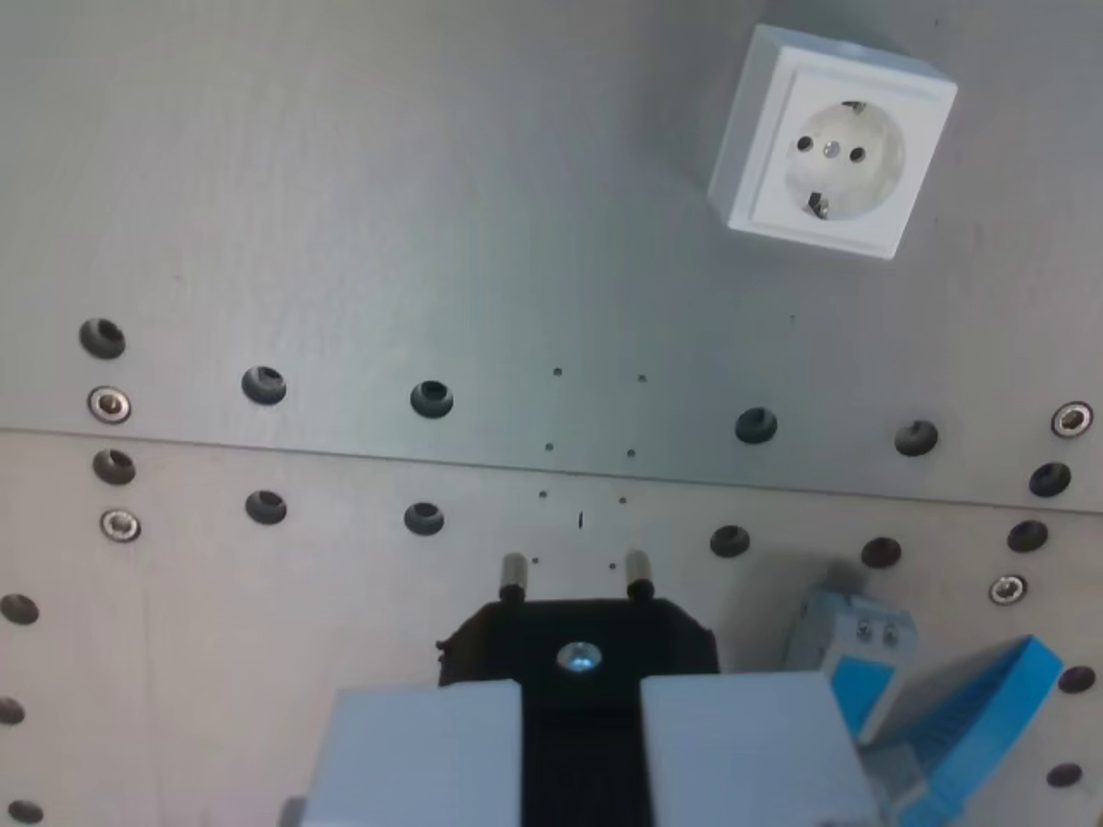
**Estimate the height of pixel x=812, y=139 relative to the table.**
34 mm.

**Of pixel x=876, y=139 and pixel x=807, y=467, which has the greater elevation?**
Pixel x=876, y=139.

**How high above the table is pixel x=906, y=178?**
52 mm.

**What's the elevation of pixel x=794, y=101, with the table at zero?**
52 mm.

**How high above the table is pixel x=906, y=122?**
51 mm.

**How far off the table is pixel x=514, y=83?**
0 mm.

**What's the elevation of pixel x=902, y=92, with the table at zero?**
51 mm.

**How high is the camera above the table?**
399 mm.

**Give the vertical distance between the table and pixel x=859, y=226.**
51 mm.

